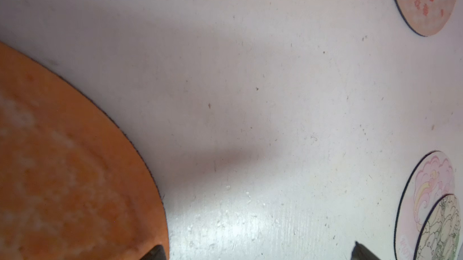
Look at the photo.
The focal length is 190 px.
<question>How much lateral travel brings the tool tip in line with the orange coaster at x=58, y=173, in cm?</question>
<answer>left by 8.9 cm</answer>
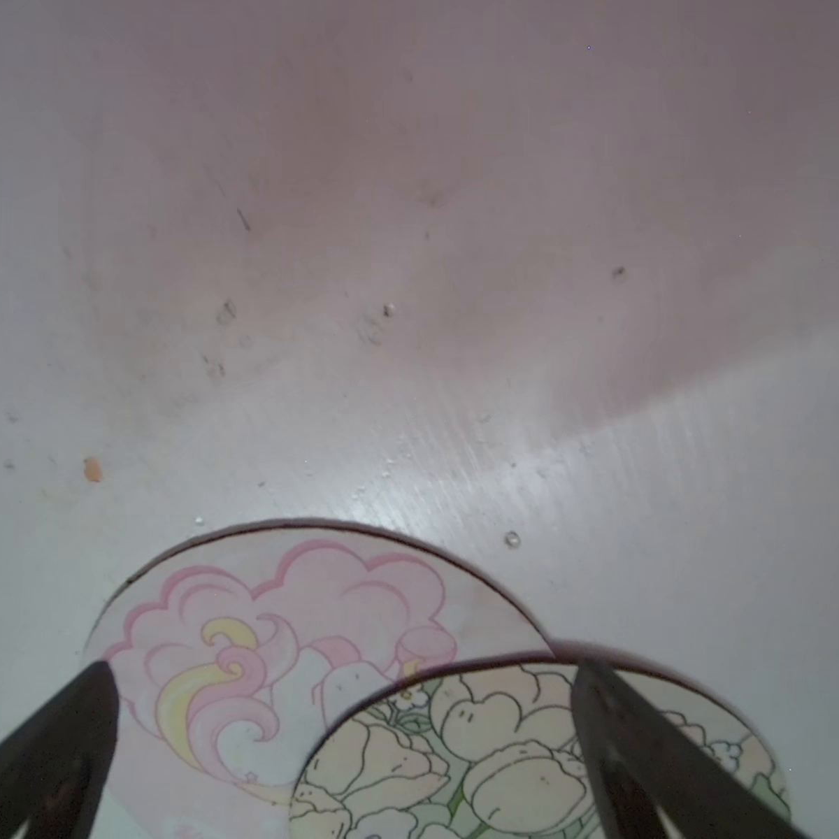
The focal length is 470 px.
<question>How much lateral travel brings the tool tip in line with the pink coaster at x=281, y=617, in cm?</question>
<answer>left by 2.5 cm</answer>
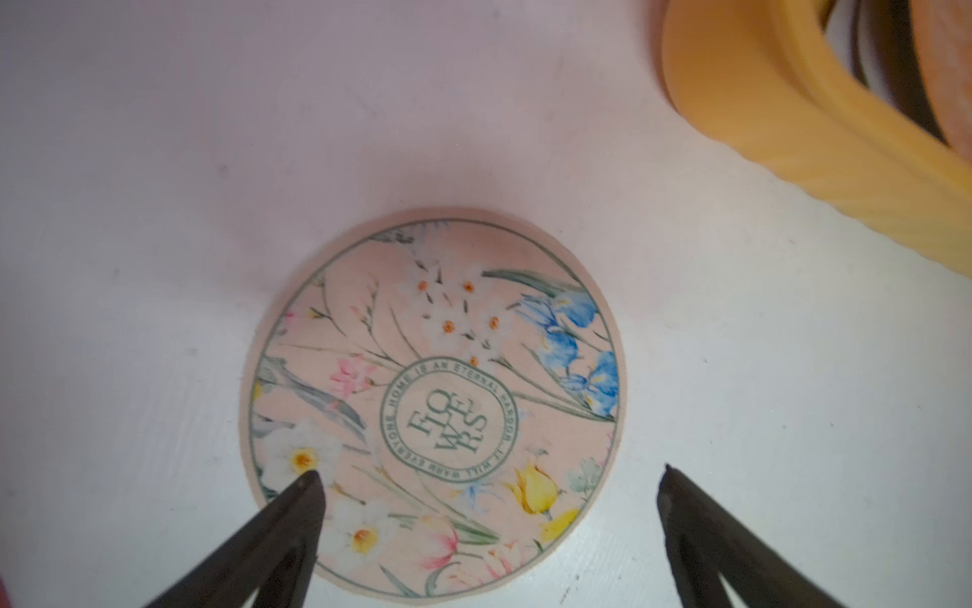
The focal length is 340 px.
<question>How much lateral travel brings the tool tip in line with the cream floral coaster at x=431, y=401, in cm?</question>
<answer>left by 2.5 cm</answer>
